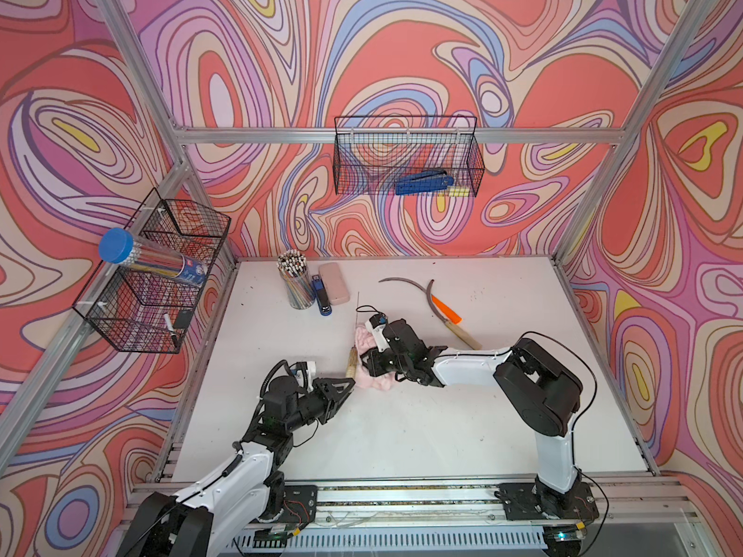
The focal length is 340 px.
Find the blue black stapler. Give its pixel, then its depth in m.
(320, 293), 1.079 m
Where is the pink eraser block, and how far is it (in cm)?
(335, 282), 112.4 cm
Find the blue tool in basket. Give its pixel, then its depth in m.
(439, 180), 0.874 m
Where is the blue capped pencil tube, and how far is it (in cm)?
(118, 245), 63.4 cm
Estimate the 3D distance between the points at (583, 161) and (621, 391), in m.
0.660
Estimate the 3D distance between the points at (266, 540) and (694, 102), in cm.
131.2
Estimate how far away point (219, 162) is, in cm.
98.5
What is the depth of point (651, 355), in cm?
84.6
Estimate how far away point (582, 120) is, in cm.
91.1
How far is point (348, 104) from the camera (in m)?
0.880
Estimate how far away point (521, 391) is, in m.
0.508
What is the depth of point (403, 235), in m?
1.198
